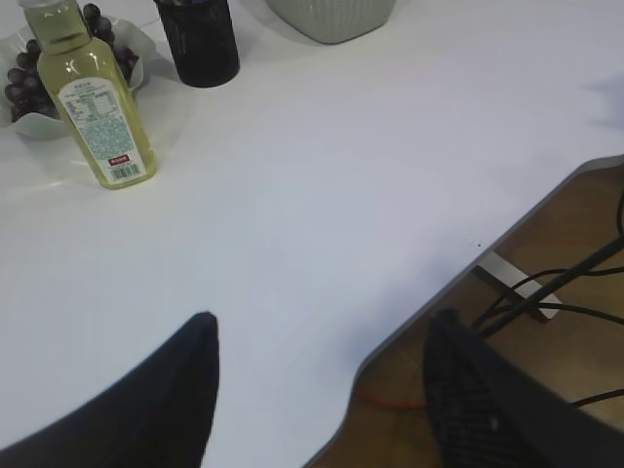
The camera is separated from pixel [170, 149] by 53 centimetres.
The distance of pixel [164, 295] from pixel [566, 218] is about 139 centimetres.
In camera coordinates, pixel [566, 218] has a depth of 147 centimetres.
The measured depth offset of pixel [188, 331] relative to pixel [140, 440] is 3 centimetres.
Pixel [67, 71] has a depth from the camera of 39 centimetres.
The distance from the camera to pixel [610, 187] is 154 centimetres.
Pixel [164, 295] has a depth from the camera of 41 centimetres.
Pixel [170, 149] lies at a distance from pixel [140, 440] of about 48 centimetres.
